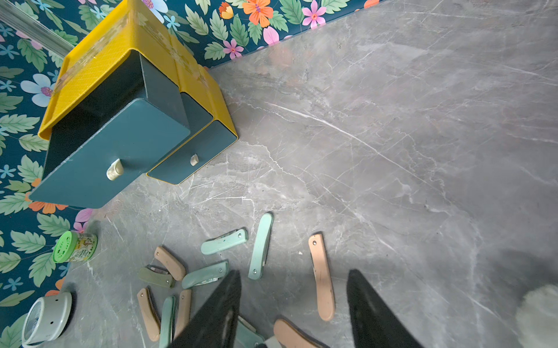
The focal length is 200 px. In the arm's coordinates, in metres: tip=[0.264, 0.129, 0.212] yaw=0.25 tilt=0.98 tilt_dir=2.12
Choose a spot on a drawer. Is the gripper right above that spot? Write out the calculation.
Drawer: at (216, 138)
Going straight down, the gripper lands at: (351, 274)
Offset right in the image ≈ -0.230 m
Offset up in the image ≈ 0.232 m
Image right, in the arm's axes = (cos(yaw), sin(yaw)) = (cos(0.25), sin(0.25)) = (0.969, 0.247)
Image up, in the arm's axes = (-sin(yaw), cos(yaw)) = (-0.247, 0.969)
Move = offset right × image right + offset up × image up = -0.230 × (0.969, 0.247) + 0.232 × (-0.247, 0.969) = (-0.280, 0.168) m
New position = tip + move = (0.264, 0.129) + (-0.280, 0.168) = (-0.016, 0.297) m
Length of the move = √((-0.280)² + 0.168²) = 0.327 m
Lined up (within 0.02 m)? 0.327 ≥ 0.02, so no
